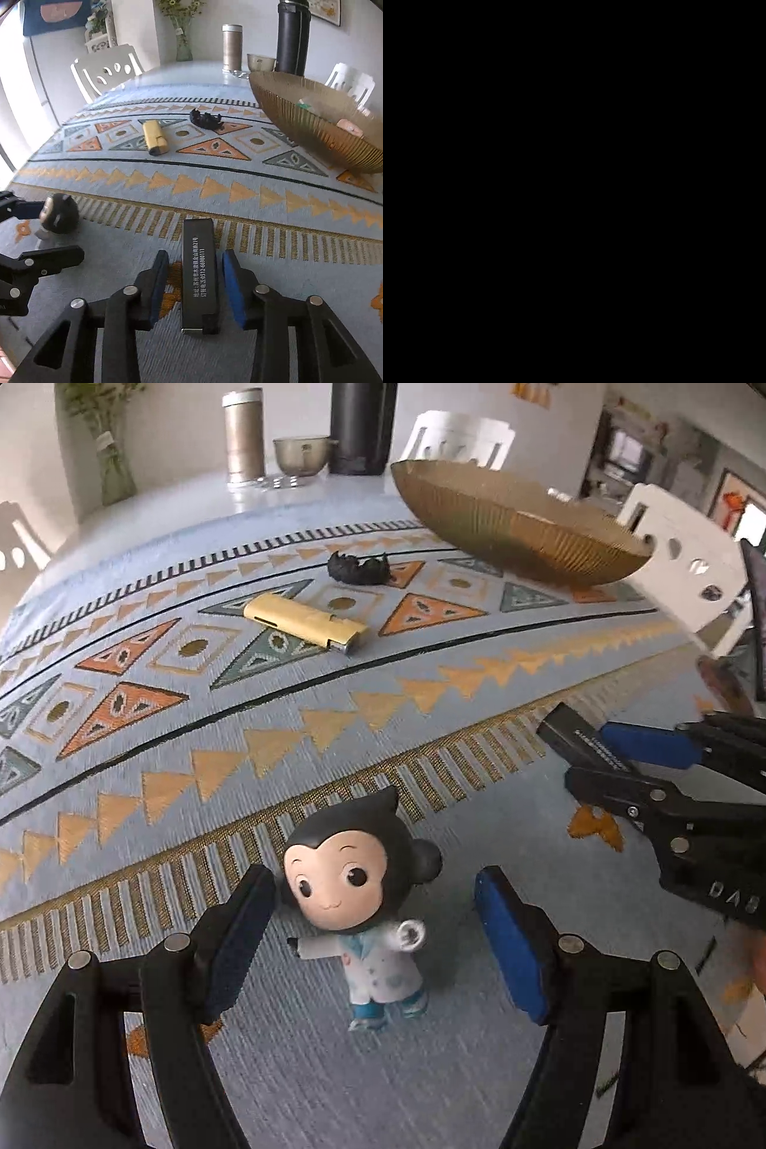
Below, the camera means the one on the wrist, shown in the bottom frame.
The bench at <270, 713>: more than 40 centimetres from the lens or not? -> no
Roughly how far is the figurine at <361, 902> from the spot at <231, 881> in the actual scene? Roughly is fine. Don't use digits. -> six centimetres
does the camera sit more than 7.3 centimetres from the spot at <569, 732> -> yes
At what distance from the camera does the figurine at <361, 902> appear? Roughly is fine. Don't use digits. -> nine centimetres
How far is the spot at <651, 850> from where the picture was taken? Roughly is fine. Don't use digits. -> fourteen centimetres
